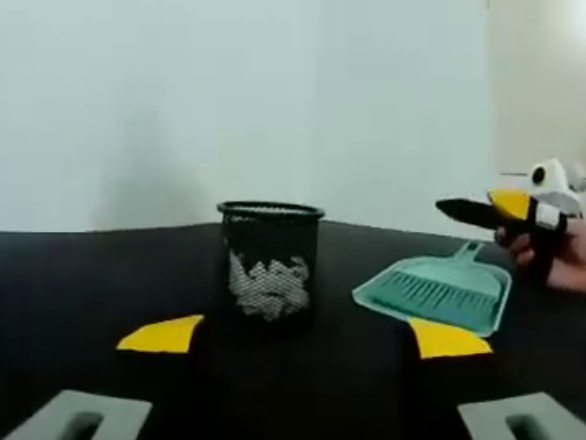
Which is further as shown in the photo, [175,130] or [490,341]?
[175,130]

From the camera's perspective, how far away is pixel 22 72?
408 millimetres

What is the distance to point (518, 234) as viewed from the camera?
36.0 cm

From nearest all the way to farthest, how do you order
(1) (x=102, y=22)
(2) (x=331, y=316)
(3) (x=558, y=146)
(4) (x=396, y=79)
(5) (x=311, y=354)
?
(5) (x=311, y=354), (2) (x=331, y=316), (1) (x=102, y=22), (3) (x=558, y=146), (4) (x=396, y=79)

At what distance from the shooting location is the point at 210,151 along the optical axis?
0.749m

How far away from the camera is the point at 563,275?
33.6 cm

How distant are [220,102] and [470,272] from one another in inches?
24.70

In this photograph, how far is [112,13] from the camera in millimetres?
500

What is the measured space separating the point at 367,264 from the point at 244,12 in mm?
656

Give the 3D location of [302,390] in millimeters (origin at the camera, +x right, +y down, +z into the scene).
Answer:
(4, 103, 192)

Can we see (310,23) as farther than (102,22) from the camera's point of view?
Yes

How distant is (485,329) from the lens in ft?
0.848

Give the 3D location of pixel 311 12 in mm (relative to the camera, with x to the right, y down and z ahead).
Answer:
(52, -611, 893)

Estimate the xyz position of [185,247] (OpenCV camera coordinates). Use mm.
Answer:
(-170, 48, 536)

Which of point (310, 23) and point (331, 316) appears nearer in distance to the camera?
point (331, 316)

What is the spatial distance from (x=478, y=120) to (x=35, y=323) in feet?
2.698

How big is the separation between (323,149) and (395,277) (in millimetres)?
630

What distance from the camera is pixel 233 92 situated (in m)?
0.762

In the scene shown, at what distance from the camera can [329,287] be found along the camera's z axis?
0.389 metres

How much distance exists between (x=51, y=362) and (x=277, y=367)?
0.495 ft

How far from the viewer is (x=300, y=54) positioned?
2.943 ft

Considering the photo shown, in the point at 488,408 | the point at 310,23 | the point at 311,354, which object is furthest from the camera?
the point at 310,23

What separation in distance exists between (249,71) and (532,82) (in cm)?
66.7
